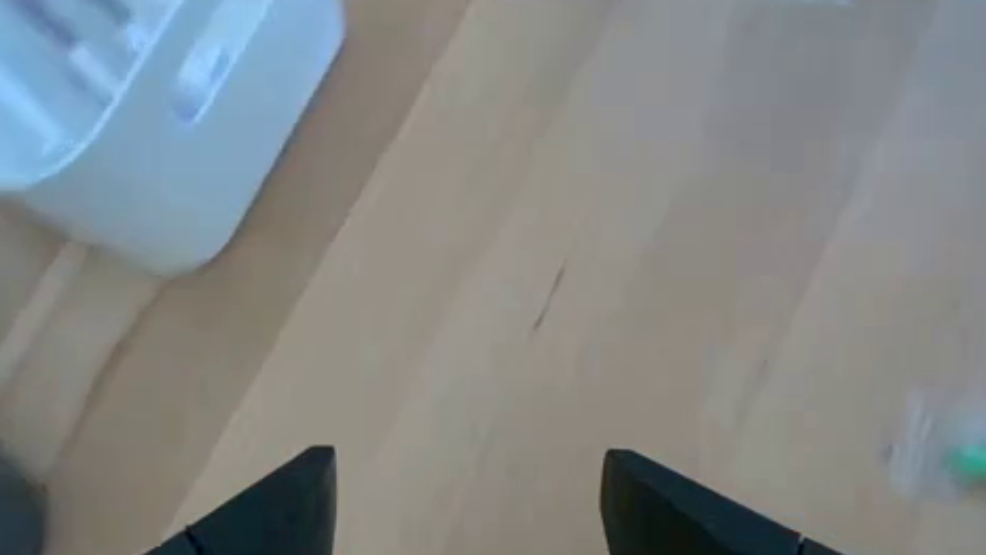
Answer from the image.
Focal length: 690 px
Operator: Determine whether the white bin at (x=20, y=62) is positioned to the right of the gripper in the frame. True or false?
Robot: False
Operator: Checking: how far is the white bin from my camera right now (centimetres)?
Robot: Around 23.1 cm.
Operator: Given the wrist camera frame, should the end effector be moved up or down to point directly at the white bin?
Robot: The answer is up.
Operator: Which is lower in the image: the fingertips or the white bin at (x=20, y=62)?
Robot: In the image, the fingertips appear lower than the white bin at (x=20, y=62).
